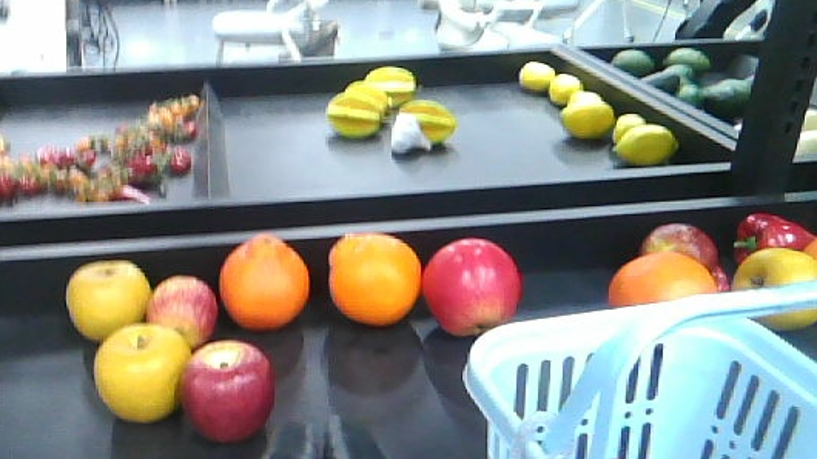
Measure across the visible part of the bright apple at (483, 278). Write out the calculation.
Actual size ≈ 9.0 cm
Opposite edges: (429, 306), (514, 263)
Size in the image = sqrt((514 - 429)^2 + (306 - 263)^2) = 95 px
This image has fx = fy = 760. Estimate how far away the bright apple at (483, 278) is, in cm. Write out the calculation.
Distance = focal length * actual size / size in the image = 760 * 9.0 / 95 = 72.0 cm
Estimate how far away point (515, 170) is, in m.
1.153
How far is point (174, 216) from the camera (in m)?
0.883
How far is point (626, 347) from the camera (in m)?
0.319
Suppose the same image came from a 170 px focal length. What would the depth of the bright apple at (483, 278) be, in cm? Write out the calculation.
Distance = focal length * actual size / size in the image = 170 * 9.0 / 95 = 16.1 cm
